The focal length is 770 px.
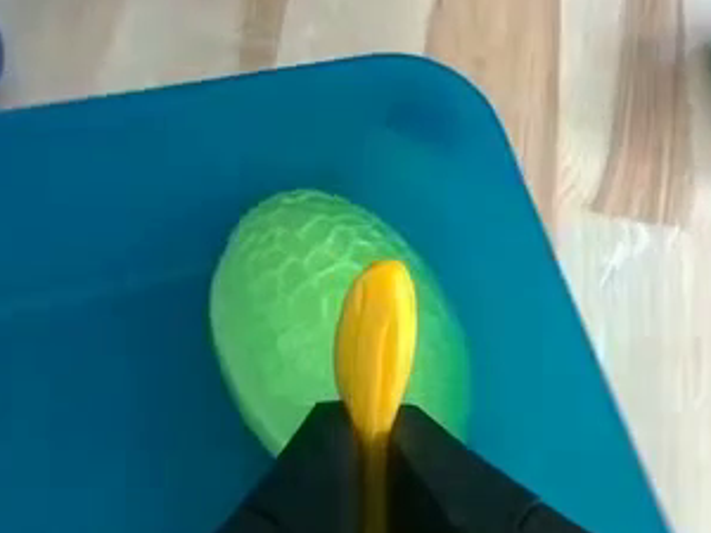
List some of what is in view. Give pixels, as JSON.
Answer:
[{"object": "green produce", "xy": [328, 344]}]

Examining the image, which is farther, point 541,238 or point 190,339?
point 190,339

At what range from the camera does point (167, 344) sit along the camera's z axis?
0.18 metres

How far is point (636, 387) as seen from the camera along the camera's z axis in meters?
0.21

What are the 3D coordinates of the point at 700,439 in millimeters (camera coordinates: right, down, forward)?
(90, 45, 204)

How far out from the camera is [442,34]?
24.5 centimetres

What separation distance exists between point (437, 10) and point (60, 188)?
0.14 m

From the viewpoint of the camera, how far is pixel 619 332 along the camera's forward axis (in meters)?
0.21

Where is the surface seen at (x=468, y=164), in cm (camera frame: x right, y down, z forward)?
(2.2, -2.0, 15.5)

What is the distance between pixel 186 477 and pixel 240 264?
5.4 cm

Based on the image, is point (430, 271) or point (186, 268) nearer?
point (430, 271)

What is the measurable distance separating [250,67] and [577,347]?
5.28 inches

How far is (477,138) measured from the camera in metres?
0.15

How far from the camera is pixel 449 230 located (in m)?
0.16

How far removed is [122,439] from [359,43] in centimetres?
13.5

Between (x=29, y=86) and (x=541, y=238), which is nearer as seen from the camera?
(x=541, y=238)

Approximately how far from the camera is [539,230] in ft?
0.46

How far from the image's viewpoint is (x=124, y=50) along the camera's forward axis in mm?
219
